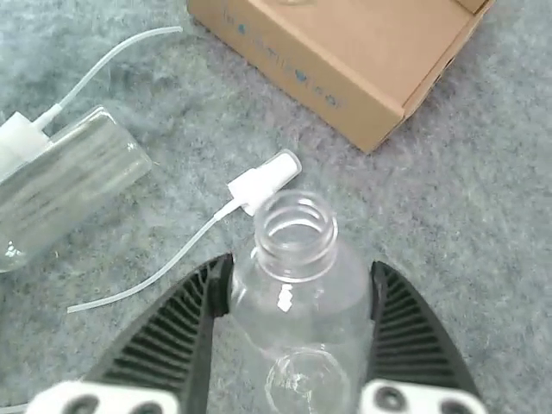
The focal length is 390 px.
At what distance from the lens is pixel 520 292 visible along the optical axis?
0.261 metres

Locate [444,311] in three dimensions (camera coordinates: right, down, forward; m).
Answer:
(0.102, 0.066, 0.248)

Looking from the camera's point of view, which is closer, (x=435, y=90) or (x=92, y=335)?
(x=92, y=335)

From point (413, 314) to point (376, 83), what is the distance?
0.736ft

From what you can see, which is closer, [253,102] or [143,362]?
[143,362]

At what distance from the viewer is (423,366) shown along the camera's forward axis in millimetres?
86

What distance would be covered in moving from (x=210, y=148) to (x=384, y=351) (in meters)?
0.193

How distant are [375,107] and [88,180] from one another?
175mm

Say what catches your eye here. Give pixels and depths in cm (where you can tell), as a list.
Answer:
- uncapped clear bottle [297, 285]
- cardboard box [345, 78]: 21.5 cm

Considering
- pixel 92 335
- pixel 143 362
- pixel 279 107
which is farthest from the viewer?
pixel 279 107

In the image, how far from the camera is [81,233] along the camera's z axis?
0.746ft

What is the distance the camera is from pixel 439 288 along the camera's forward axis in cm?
25.2

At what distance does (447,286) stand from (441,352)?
17.9 cm

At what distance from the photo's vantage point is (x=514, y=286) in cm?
26.2

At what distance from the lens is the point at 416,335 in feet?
0.315

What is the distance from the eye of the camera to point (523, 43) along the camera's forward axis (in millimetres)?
332

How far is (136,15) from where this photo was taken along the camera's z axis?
0.277 m

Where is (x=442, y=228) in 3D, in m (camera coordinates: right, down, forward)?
(0.108, 0.014, 0.266)
